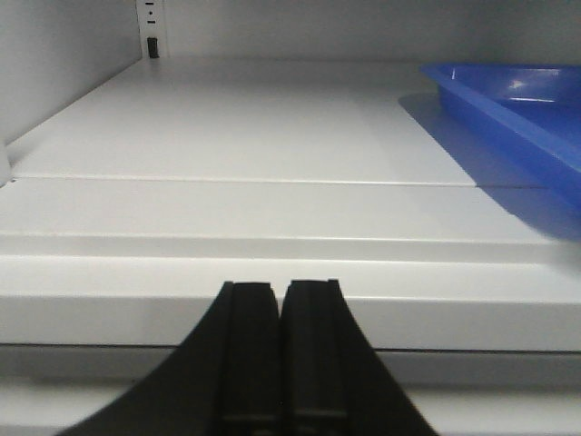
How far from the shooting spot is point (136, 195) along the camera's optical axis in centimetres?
21.8

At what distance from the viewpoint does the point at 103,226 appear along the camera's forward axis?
0.625ft

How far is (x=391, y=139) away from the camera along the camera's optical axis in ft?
0.972

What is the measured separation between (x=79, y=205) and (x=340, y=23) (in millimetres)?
427

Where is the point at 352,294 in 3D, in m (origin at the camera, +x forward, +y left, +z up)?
(0.162, -0.026, -0.035)

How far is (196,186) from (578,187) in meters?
0.171

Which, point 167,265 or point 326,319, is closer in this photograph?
point 326,319

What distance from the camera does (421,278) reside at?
171 millimetres

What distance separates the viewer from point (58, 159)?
25.4 centimetres

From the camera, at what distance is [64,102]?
346mm

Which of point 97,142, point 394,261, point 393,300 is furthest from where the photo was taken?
point 97,142

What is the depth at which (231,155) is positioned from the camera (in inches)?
10.56

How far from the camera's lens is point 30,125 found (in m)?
0.295

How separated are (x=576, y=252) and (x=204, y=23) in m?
0.471

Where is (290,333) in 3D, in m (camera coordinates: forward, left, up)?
(0.092, -0.002, -0.028)

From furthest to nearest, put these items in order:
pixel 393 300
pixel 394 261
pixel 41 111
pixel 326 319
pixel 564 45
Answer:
pixel 564 45 → pixel 41 111 → pixel 394 261 → pixel 393 300 → pixel 326 319

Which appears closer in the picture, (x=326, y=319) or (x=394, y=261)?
(x=326, y=319)

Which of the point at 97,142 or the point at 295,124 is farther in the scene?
the point at 295,124

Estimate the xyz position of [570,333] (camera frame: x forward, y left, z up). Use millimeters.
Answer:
(165, -107, -49)

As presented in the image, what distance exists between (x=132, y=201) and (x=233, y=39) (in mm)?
384

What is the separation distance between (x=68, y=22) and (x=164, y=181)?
199 mm

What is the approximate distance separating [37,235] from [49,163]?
0.081 meters

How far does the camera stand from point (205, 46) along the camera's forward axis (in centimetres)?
54.7
